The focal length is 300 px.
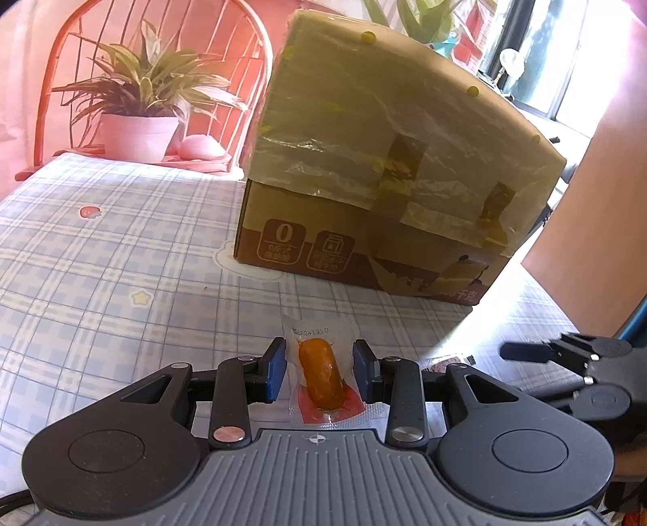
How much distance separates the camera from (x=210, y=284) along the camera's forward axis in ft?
0.768

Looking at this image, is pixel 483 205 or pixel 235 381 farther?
pixel 483 205

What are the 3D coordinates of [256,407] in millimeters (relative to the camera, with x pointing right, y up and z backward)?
(-37, -81, -167)

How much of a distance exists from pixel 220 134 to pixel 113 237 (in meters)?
0.322

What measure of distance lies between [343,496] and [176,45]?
0.533m

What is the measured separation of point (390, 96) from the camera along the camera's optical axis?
18.0 centimetres

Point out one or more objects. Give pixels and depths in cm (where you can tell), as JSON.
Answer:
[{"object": "taped cardboard box", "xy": [384, 170], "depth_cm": 21.4}, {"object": "potted plant", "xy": [138, 117], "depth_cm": 37.6}, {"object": "brown board", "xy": [599, 202]}, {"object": "orange sausage-like snack", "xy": [322, 374], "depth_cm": 13.4}, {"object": "checked tablecloth", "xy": [121, 263], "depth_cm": 21.5}]

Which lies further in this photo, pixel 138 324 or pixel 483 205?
pixel 483 205

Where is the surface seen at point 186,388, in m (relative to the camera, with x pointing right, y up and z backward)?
(-0.041, -0.036, -0.083)

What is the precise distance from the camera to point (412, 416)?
6.6 centimetres

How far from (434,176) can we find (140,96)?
44.7 centimetres

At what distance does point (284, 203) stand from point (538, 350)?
244mm

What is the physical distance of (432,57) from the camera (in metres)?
0.161

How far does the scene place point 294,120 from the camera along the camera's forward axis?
18.9 centimetres

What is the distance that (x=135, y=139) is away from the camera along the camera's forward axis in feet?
1.296

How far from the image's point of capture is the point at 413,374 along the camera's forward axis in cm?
9.0

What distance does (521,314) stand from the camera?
0.369 meters

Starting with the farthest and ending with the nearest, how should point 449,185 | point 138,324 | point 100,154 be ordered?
point 100,154, point 449,185, point 138,324
